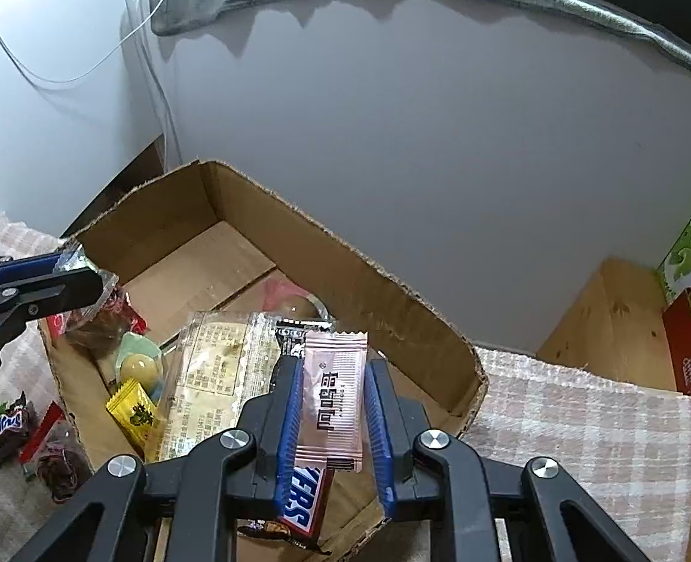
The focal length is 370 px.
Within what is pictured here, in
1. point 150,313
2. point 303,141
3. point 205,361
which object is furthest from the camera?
point 303,141

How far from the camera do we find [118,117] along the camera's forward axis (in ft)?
1.83

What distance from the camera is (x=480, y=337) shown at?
0.91 meters

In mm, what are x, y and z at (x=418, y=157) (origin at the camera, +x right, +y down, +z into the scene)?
(124, -207, 590)

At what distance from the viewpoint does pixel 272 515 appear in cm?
6.4

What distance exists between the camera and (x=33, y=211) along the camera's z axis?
432mm

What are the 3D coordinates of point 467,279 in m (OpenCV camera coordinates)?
(0.264, -0.004, 0.771)

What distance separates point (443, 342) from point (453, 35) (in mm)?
457

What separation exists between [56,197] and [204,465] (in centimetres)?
64.3

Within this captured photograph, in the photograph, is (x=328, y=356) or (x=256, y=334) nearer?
(x=328, y=356)

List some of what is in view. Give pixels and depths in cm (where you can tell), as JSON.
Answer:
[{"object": "long clear cracker pack", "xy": [214, 370]}, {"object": "green cup jelly", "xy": [142, 364], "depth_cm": 20.3}, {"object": "yellow candy", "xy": [133, 412], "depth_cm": 18.1}, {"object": "open cardboard box", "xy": [387, 292], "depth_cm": 19.3}, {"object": "cloth", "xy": [566, 412], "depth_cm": 19.7}, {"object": "pink sachet", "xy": [333, 400], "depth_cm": 12.0}]

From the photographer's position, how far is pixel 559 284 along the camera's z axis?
0.70 metres

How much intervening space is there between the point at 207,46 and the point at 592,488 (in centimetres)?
75.6

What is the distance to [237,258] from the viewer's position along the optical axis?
0.27 metres

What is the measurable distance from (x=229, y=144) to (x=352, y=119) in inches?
10.60

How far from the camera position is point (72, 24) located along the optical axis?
366 mm

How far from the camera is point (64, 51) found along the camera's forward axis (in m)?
0.38

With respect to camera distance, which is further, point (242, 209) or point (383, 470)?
point (242, 209)
